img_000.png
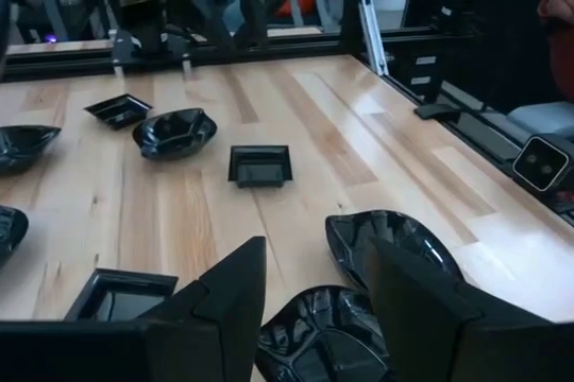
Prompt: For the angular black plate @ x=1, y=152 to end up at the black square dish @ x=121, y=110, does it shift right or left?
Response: Right.

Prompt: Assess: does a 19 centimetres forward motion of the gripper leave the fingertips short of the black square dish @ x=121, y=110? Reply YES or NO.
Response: YES.

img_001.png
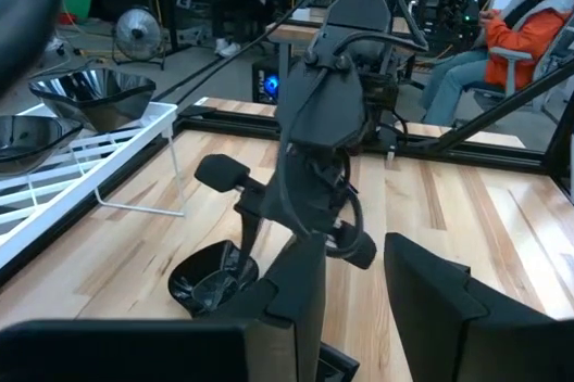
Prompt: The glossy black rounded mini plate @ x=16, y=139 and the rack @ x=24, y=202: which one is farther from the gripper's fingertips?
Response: The glossy black rounded mini plate.

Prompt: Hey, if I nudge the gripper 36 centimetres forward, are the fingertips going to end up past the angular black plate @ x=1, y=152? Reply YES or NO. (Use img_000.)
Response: YES.

